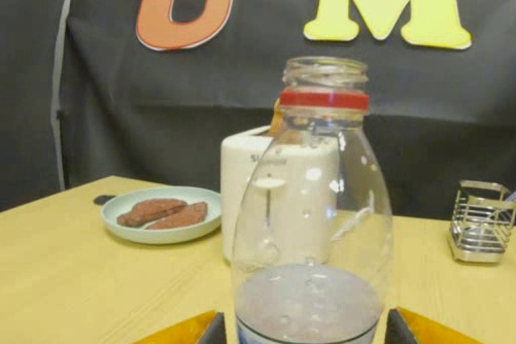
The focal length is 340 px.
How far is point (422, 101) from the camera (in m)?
0.594
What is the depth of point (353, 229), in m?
0.107
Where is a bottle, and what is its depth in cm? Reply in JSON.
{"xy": [311, 240], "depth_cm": 10.5}
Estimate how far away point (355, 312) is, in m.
0.109
